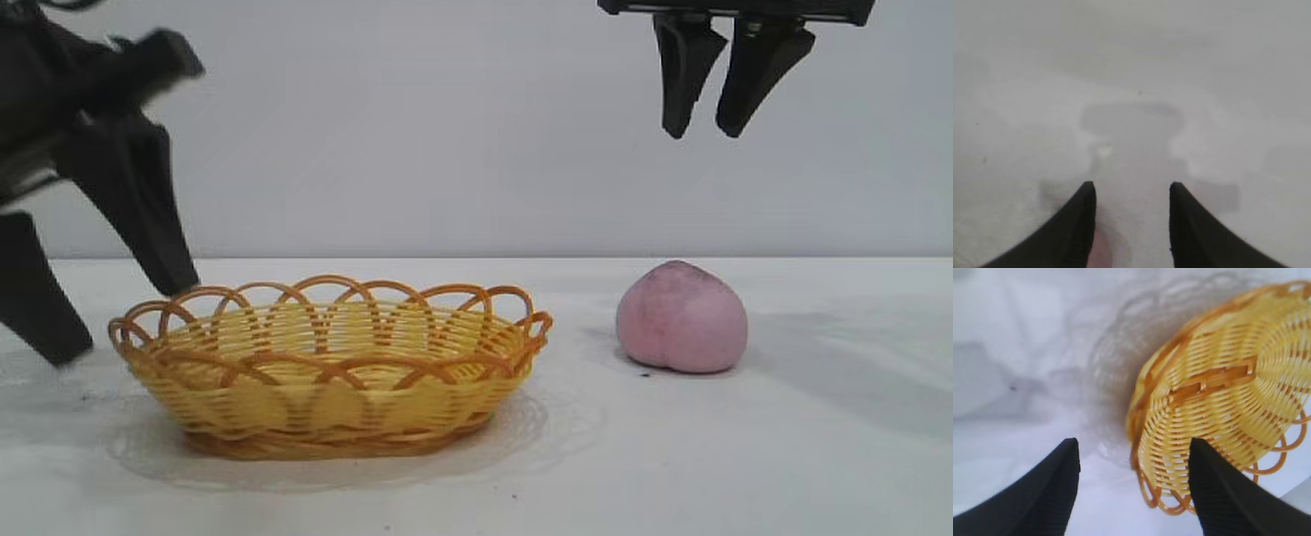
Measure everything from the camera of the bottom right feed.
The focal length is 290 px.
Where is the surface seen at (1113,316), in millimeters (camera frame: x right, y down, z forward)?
(-12, -42, 156)

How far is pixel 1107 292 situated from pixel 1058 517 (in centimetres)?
10.8

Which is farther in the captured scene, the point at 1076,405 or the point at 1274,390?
the point at 1274,390

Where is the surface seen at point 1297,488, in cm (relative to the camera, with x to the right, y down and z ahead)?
(22.9, 13.2, 41.1)

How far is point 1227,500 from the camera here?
82 mm

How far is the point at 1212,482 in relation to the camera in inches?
3.73

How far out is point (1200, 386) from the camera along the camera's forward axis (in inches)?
7.67

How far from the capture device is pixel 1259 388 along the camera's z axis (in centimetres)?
21.9

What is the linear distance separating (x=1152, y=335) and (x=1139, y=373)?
0.024m

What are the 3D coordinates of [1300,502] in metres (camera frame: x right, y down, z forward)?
(0.244, 0.160, 0.432)

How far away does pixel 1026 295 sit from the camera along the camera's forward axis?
129 millimetres

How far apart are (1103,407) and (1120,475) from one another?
55 mm

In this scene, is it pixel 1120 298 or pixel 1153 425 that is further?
pixel 1153 425

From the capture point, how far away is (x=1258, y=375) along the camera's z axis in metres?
0.215

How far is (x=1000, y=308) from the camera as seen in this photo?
125 millimetres

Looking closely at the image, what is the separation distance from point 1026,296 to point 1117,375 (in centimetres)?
6.5

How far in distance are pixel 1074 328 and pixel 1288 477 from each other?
0.353 metres

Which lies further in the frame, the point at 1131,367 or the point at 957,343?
the point at 1131,367

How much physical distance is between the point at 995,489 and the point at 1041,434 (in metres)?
0.036

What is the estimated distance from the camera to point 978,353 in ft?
0.414

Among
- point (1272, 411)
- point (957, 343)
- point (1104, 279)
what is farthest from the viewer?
point (1272, 411)

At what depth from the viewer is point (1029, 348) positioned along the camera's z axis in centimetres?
13.8

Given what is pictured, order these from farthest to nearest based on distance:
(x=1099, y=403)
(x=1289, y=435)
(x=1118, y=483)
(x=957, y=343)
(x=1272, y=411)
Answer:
(x=1289, y=435)
(x=1272, y=411)
(x=1118, y=483)
(x=1099, y=403)
(x=957, y=343)
